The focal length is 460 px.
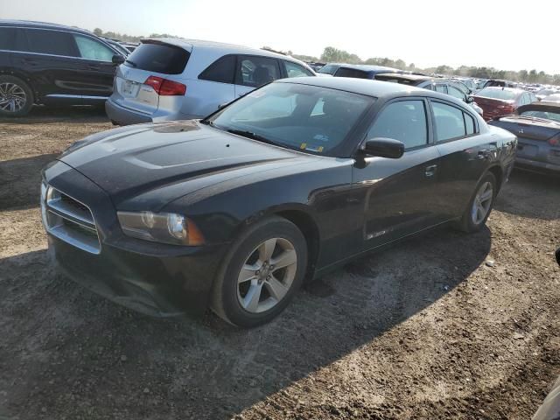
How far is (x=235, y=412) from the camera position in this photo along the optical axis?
2350mm

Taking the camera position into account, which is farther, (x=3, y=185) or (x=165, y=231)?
(x=3, y=185)

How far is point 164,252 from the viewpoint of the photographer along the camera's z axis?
8.13 ft

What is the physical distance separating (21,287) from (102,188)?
1.11 metres

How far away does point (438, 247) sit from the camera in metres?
4.84

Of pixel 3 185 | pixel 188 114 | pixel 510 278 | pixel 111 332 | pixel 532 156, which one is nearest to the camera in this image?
pixel 111 332

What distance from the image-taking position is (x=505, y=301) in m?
3.86

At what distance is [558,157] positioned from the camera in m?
7.42

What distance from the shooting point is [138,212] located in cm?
253

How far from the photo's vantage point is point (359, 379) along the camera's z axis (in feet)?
8.89

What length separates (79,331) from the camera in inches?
110

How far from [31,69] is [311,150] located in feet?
25.0

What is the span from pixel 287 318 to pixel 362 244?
0.86 meters

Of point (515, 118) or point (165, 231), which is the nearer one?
point (165, 231)

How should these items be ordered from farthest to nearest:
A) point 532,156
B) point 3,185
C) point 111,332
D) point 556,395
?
point 532,156 > point 3,185 > point 111,332 > point 556,395

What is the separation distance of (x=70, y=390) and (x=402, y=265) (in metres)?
2.95

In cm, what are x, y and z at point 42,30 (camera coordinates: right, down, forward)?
(-461, -349, 892)

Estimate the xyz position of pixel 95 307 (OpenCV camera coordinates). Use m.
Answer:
(-1.22, 0.64, 3.04)

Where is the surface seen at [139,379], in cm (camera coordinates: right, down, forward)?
(-76, 91, 248)

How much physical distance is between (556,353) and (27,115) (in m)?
9.63

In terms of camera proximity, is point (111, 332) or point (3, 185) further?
point (3, 185)

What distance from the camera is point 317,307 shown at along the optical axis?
3383 millimetres

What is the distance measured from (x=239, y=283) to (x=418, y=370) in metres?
1.24
